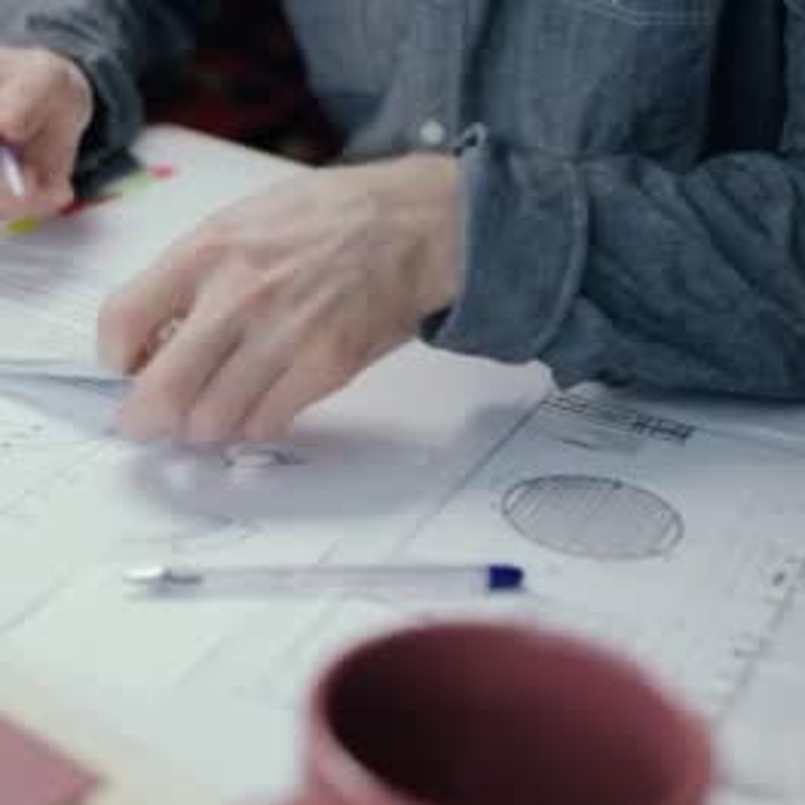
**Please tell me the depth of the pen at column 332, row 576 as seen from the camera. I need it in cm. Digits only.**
73.6

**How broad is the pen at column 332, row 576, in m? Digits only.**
0.008

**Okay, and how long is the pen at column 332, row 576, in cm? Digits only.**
12.8

